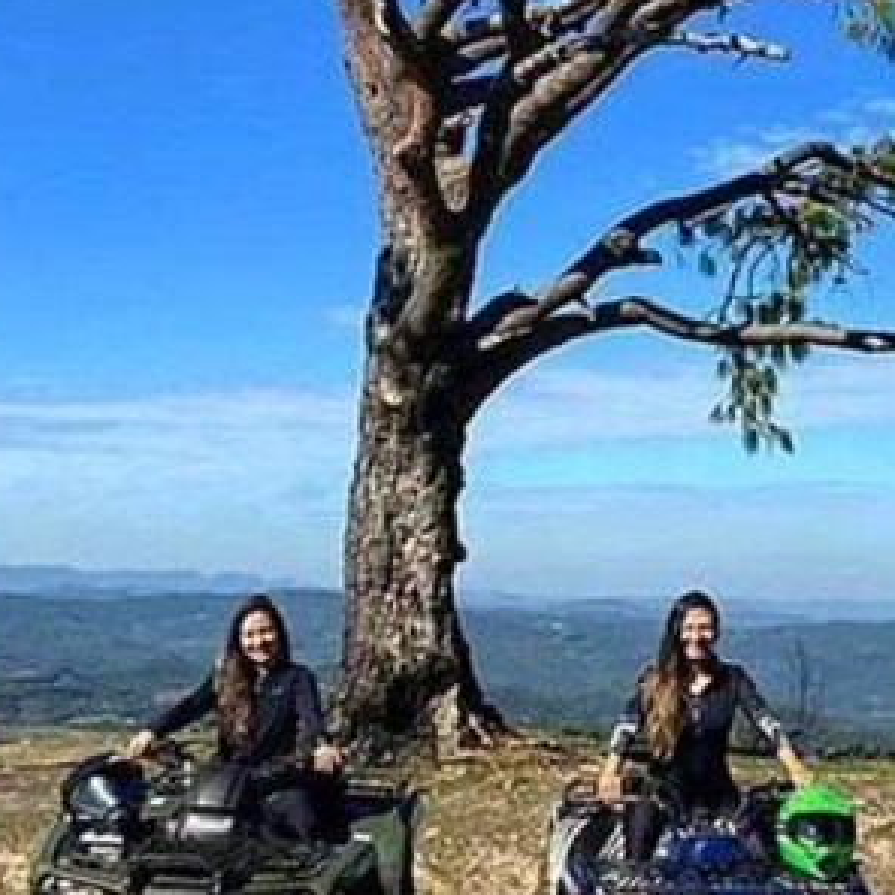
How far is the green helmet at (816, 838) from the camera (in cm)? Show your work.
Edge pixels: (816, 784), (816, 880)
Real size ≈ 31.7 cm
Size in pixels = 880 - 784 = 96 px
Focal length ≈ 1820 px
Distance from the camera = focal length · real size / size in pixels = 1820 · 31.7 / 96 = 601.0 cm
